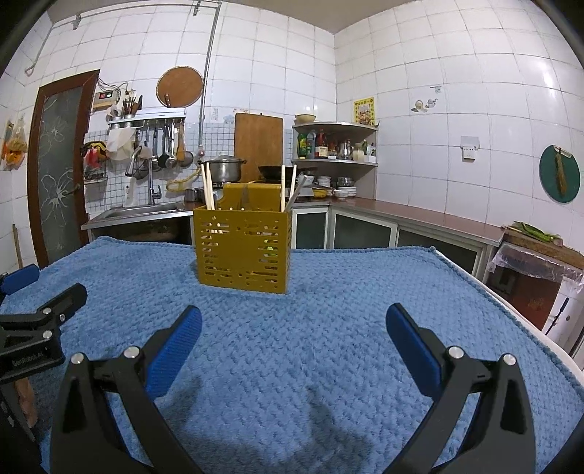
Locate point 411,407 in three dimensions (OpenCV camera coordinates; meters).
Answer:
(0.108, 0.152, 0.139)

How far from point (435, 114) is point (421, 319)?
5.333ft

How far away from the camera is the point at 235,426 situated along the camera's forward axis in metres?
0.129

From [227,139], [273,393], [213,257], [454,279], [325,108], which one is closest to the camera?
[273,393]

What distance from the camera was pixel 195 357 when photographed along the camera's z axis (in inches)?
7.87

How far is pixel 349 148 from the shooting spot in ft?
5.566

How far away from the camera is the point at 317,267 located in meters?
0.451

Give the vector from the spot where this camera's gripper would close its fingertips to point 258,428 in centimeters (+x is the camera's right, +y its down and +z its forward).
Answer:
(-2.8, 11.4, 0.1)

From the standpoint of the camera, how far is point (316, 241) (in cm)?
155.2

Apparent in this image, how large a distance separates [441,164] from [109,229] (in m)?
2.098

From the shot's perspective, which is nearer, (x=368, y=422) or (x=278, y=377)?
(x=368, y=422)

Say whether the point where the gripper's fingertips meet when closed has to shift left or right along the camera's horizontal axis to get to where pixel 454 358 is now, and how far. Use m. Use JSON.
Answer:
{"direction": "right", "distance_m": 0.056}

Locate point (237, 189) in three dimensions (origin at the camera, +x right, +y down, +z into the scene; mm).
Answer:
(-98, -89, 386)

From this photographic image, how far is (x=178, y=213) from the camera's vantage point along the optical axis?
101.1 centimetres

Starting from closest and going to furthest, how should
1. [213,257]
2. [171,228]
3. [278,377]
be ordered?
[278,377]
[213,257]
[171,228]

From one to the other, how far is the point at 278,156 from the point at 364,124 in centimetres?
78.1

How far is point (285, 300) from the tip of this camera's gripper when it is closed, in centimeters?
20.2

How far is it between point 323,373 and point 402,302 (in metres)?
0.193

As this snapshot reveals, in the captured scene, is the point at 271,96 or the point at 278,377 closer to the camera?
the point at 278,377

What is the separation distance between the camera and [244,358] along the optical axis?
209mm

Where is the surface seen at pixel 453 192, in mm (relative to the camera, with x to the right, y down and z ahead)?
(1107, -326, 1234)

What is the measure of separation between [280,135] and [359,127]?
673mm

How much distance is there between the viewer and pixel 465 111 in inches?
38.99

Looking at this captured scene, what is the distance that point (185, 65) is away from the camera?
1.197 meters

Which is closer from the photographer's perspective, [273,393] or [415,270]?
[273,393]

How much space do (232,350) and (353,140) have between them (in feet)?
6.537

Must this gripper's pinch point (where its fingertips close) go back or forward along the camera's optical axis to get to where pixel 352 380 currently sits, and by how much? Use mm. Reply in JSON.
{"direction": "forward", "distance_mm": 53}
